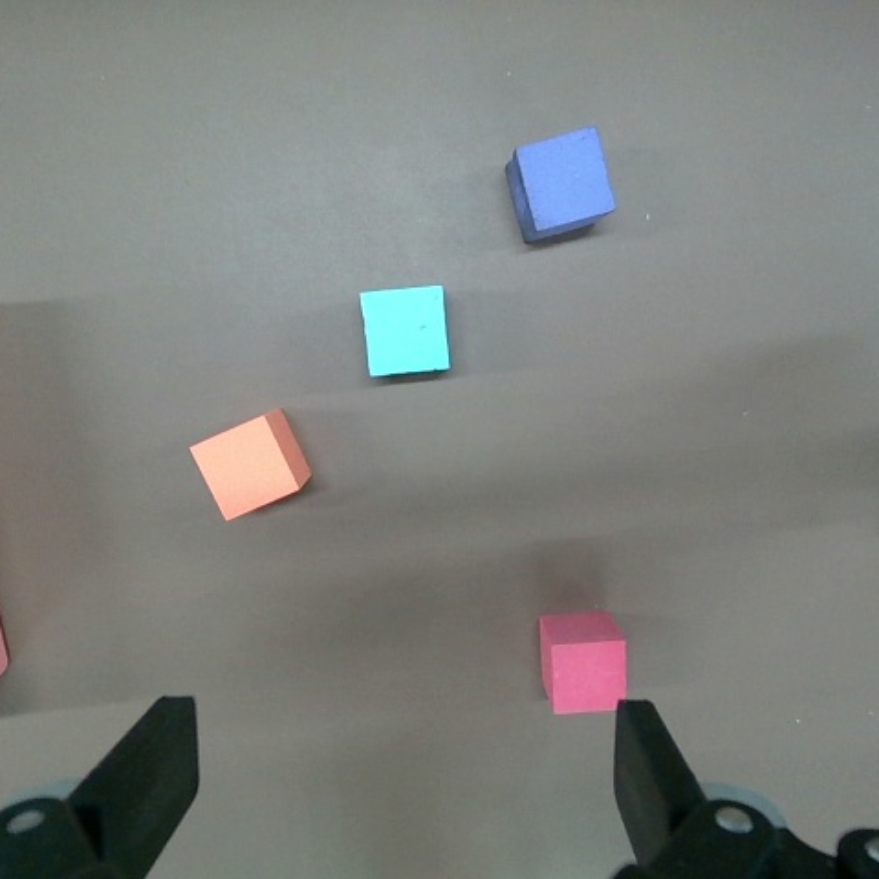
- Pulling a string tight with the orange foam cube near (x=251, y=466) as the anchor and the purple-indigo foam cube near (x=555, y=174) as the far end, which way does it stretch in the image, right or left?
- right
- Which way would a fan aimed from the purple-indigo foam cube near (x=555, y=174) at the orange foam cube near (x=251, y=466) push the air, right or left as seen by the camera?
- left
- Picture a shutter sliding down over the image from the top. Which gets covered first: the red foam cube near (x=585, y=645) or the orange foam cube near (x=251, y=466)?
- the orange foam cube
